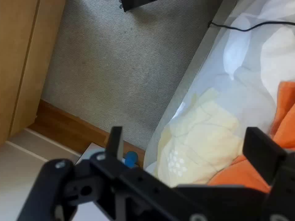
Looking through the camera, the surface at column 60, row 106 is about 4.6 feet away.
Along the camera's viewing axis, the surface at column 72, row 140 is 4.8 feet out.
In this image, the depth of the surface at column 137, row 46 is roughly 4.0 feet.
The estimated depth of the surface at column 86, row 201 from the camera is 0.4 feet.
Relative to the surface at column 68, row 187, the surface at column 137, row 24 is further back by 3.5 feet.
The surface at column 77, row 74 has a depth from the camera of 4.3 feet.
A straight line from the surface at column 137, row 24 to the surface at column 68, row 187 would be 3.9 feet long.
